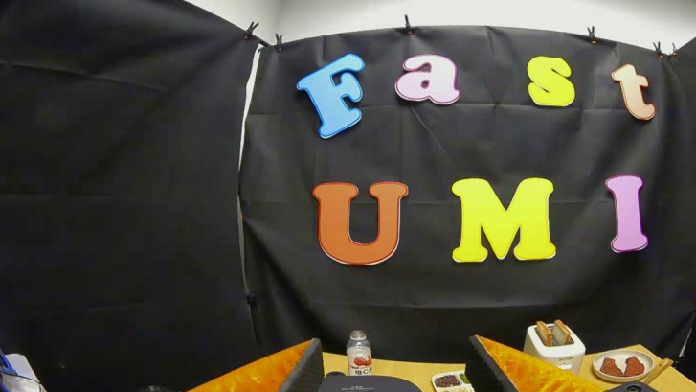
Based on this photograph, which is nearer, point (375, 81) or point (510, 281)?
point (510, 281)

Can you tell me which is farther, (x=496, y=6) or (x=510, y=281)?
(x=496, y=6)

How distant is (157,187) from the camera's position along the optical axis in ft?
2.596

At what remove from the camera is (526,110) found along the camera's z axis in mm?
851

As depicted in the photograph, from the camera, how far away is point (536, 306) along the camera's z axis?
75.6cm

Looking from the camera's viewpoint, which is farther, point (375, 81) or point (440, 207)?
point (375, 81)

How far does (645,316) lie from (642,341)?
0.338 feet

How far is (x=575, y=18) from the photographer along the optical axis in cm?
85.4

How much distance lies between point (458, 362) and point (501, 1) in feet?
5.546

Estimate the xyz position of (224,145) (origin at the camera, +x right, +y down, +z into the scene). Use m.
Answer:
(-0.446, -0.205, 1.018)

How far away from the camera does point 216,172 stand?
3.246ft

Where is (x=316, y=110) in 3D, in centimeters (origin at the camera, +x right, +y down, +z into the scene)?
(-12.3, -35.0, 107.0)

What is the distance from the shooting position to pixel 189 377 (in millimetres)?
736

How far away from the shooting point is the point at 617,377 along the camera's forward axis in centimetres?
37.8

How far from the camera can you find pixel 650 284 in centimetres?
56.5

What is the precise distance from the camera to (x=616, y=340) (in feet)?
1.905

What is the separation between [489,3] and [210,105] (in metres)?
1.277

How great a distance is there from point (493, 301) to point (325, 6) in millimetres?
1681

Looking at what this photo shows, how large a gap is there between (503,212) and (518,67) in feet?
1.964

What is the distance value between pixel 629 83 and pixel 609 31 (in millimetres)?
374

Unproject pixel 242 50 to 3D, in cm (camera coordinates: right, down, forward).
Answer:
(-45.1, -66.1, 105.6)
